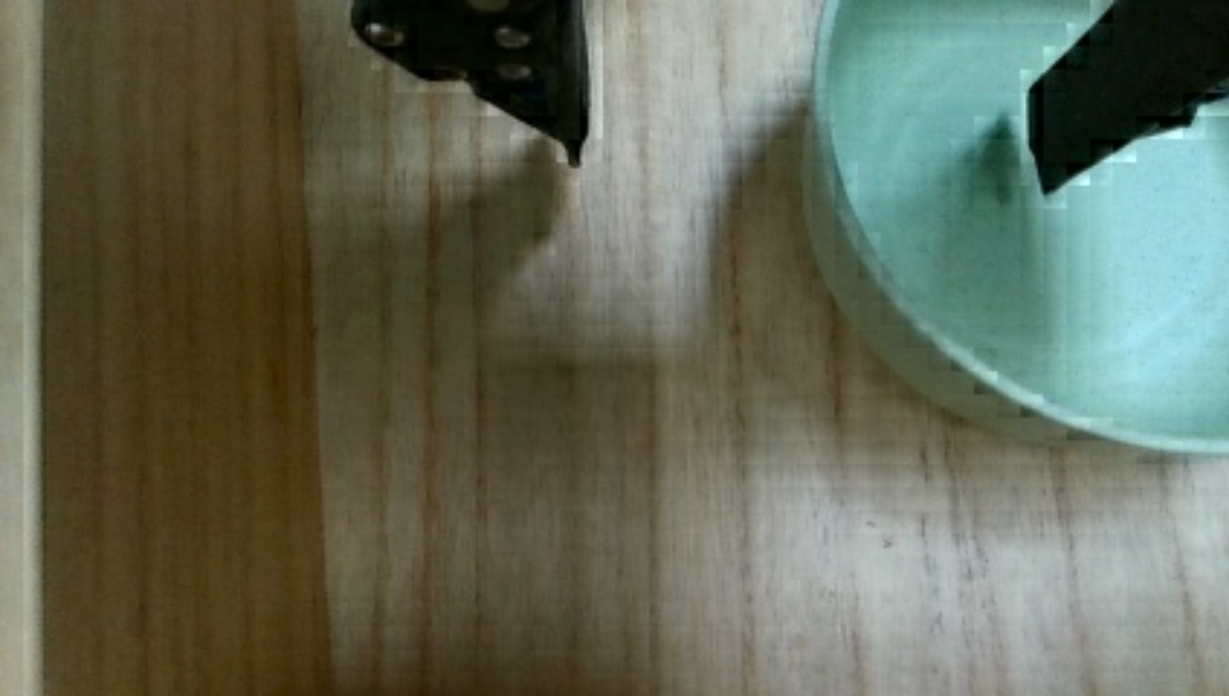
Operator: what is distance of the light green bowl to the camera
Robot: roughly 0.181m
